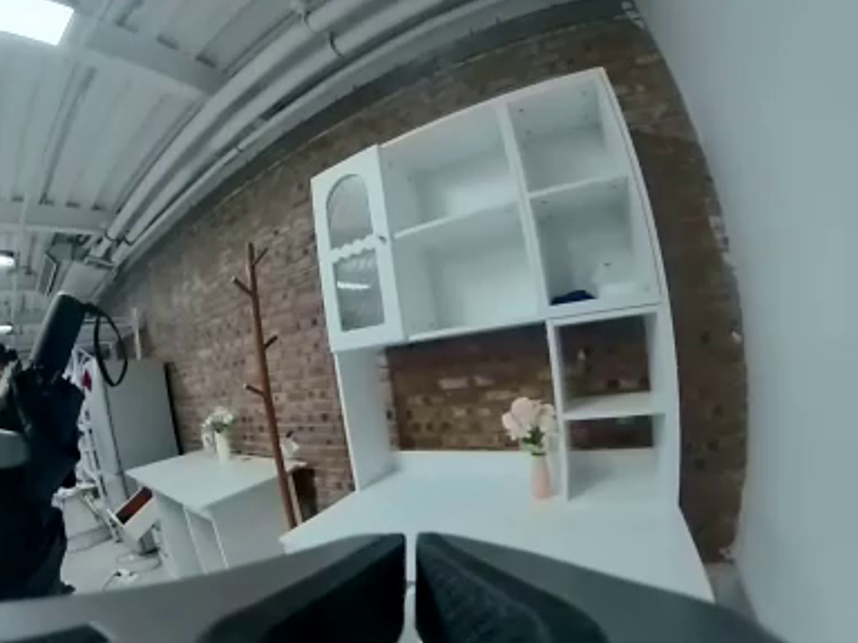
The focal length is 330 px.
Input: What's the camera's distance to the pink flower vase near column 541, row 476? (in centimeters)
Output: The depth is 90.5 cm.
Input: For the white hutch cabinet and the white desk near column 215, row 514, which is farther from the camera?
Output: Looks like the white desk.
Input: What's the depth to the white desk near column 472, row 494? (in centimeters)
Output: 102.3 cm or so.
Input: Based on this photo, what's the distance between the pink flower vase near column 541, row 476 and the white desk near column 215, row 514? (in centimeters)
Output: 128.6 cm or so.
